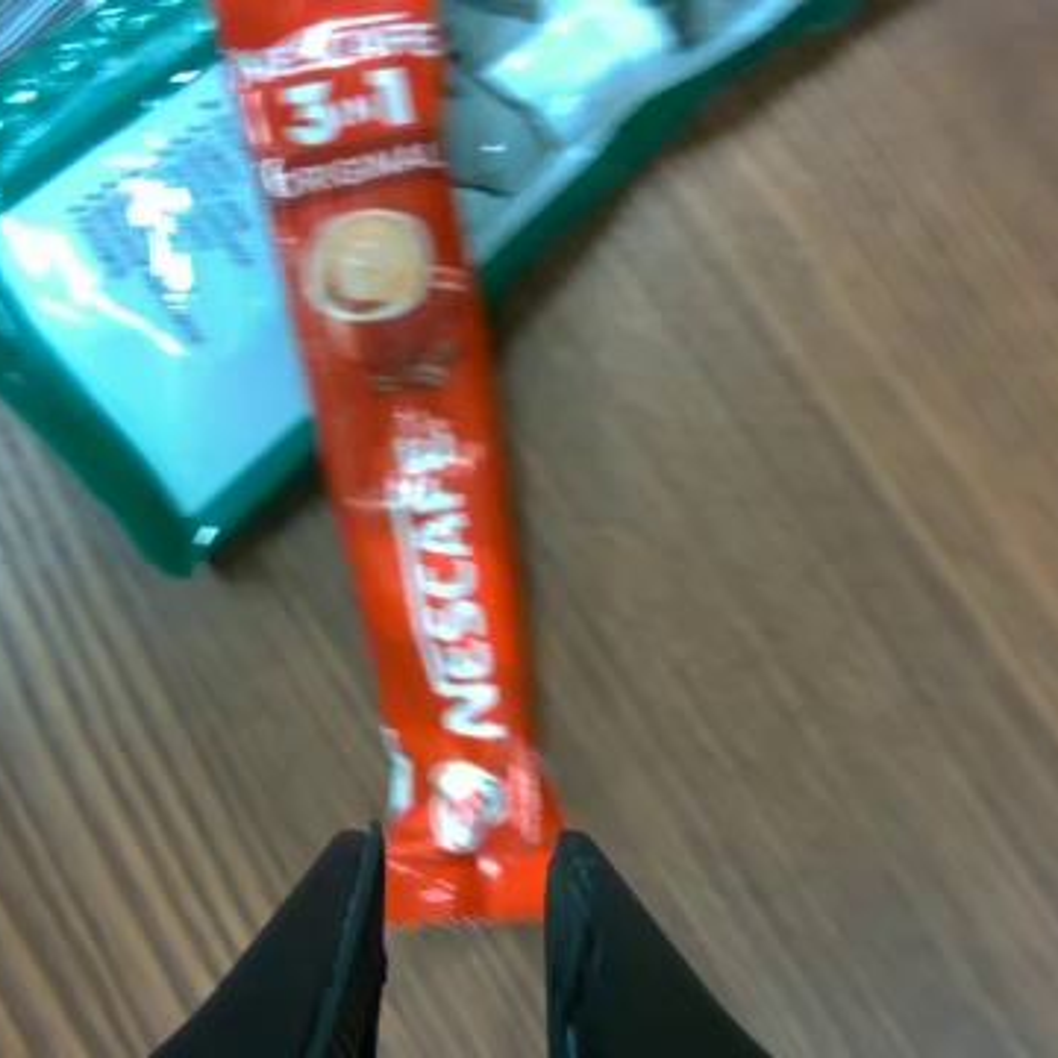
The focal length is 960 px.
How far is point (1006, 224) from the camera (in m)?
0.158
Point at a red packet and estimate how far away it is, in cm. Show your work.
Location: (333, 60)
Edges: (324, 470), (497, 437)
Size in pixels = √((497 − 324)² + (470 − 437)²) = 176 px
Real size ≈ 2.7 cm
Depth = focal length × real size ÷ size in pixels = 960 × 2.7 ÷ 176 = 14.7 cm
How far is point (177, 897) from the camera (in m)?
0.164
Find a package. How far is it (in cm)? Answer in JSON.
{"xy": [19, 130], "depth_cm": 16.0}
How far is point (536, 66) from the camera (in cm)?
14.6
